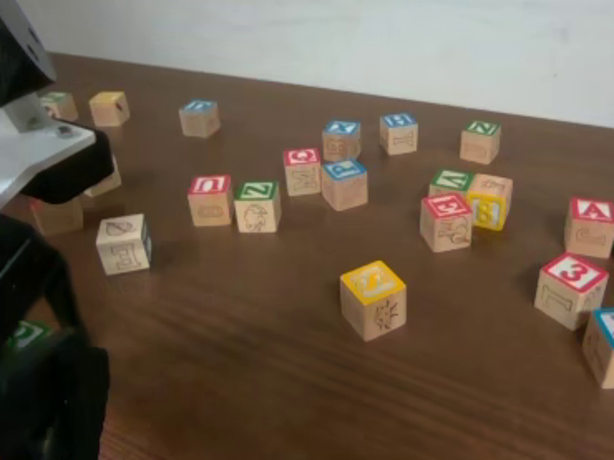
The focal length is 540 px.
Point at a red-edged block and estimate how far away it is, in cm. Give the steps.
Position in the image: (571, 284)
Edges: (555, 319), (584, 261)
Span in pixels = sqrt((584 - 555)**2 + (319 - 261)**2) = 65 px
Physical span ~ 4.0 cm
Depth = focal length * physical span / span in pixels = 540 * 4.0 / 65 = 33.2 cm
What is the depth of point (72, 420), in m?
0.083
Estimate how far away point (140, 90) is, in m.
0.721
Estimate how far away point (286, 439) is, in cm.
27.2
